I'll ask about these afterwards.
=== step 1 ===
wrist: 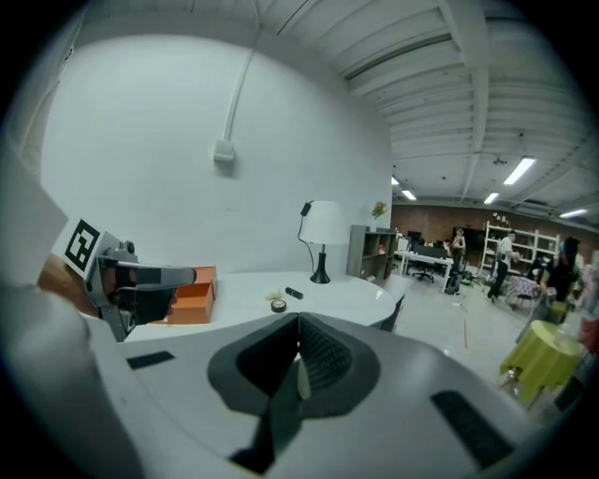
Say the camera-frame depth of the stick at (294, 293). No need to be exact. roughly 49cm
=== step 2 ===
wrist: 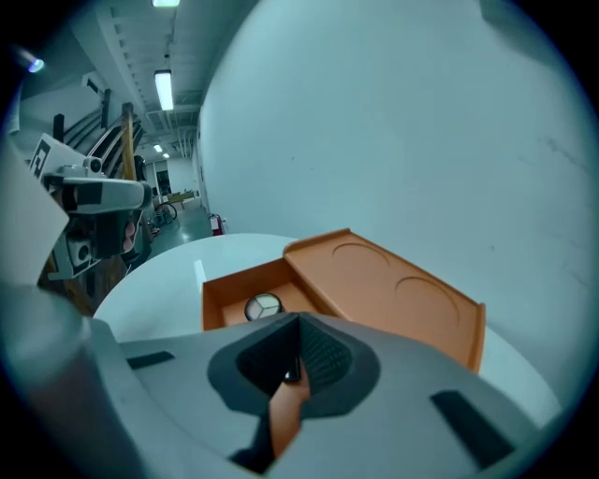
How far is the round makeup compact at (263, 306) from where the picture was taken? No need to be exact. roughly 17cm
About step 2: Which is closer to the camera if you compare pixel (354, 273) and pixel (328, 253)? pixel (354, 273)
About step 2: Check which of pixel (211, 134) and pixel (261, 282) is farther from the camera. pixel (211, 134)
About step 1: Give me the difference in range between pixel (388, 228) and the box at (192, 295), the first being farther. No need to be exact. roughly 128cm
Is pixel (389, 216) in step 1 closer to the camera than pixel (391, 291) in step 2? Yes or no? no
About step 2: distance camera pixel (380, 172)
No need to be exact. roughly 23cm
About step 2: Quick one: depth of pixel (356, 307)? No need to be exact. roughly 12cm
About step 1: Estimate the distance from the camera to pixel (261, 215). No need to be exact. roughly 71cm
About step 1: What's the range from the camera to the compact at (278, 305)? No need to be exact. roughly 41cm
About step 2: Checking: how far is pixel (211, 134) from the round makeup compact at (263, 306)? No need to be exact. roughly 212cm
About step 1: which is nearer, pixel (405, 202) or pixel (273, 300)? pixel (273, 300)
